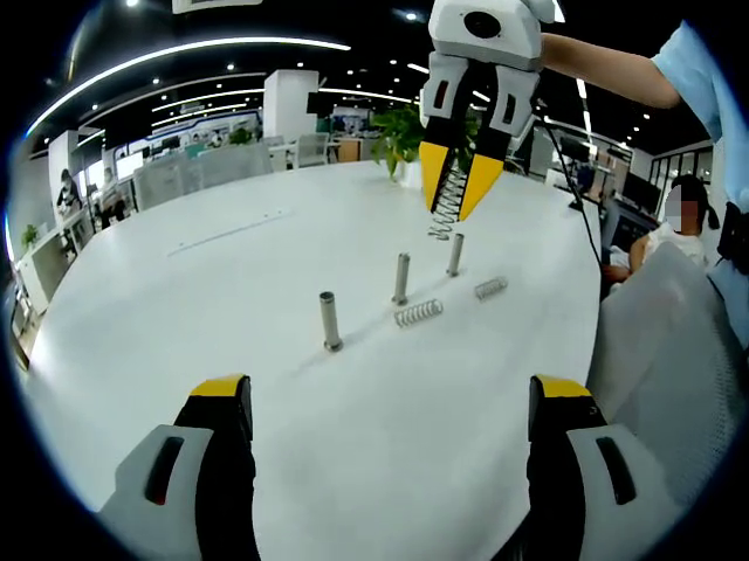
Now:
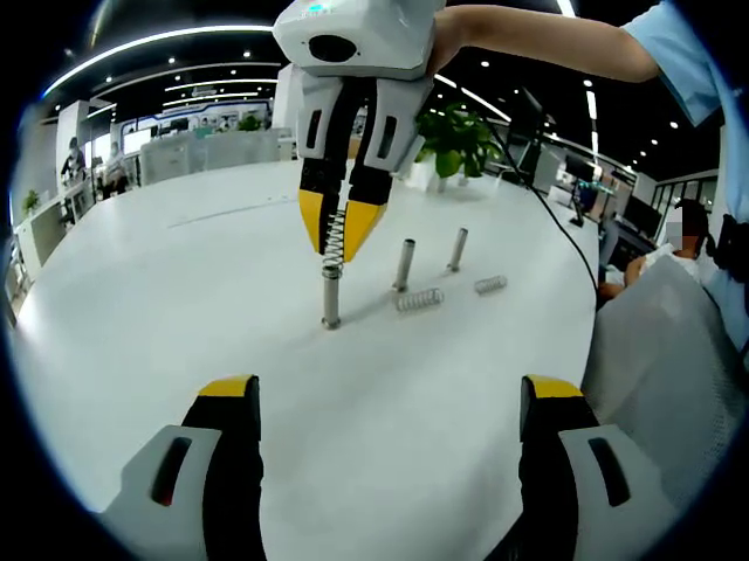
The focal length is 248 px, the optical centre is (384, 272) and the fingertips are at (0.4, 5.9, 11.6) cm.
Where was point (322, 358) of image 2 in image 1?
[326, 380]
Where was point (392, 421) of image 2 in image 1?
[398, 435]
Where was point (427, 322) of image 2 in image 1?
[429, 335]
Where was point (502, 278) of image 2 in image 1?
[502, 279]
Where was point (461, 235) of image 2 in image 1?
[458, 240]
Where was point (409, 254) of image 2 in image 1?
[404, 267]
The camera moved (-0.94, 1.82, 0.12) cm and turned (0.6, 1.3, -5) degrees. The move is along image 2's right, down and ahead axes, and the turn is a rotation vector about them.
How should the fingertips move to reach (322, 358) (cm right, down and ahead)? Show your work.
In image 1: (326, 380)
Lens distortion: too large to triangulate
Depth by eye: about 17.8 cm
Right of the camera: about -4.8 cm
Down from the camera: about 6.6 cm
From the fingertips = (right, down, depth) - fingertips = (-4.8, 6.6, 17.8) - (0.4, 5.9, 11.6) = (-5.2, 0.7, 6.2) cm
Between the fingers? no
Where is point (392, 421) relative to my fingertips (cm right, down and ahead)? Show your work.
In image 1: (398, 435)
Lens distortion: too large to triangulate
Depth by eye: about 14.1 cm
Right of the camera: about 0.5 cm
Down from the camera: about 9.7 cm
From the fingertips = (right, down, depth) - fingertips = (0.5, 9.7, 14.1) - (0.4, 5.9, 11.6) = (0.1, 3.8, 2.5) cm
Between the fingers? no
